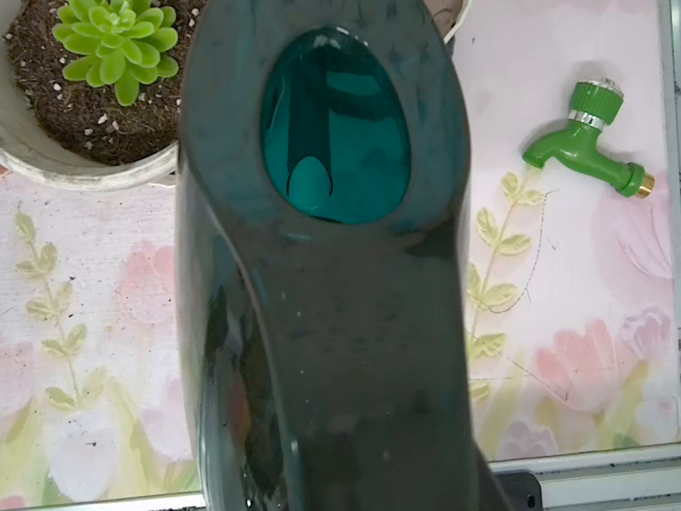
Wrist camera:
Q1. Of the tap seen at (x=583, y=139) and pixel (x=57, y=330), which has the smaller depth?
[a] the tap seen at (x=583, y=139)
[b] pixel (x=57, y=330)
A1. a

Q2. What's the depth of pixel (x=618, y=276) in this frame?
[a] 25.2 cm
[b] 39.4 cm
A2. b

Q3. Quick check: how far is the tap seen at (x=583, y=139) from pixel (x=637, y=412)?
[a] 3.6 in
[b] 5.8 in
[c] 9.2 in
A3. c

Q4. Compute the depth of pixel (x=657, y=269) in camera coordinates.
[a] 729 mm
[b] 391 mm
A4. b

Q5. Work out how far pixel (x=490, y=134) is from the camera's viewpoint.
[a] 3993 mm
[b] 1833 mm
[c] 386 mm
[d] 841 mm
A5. c

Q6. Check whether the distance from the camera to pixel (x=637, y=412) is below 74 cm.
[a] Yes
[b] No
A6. a

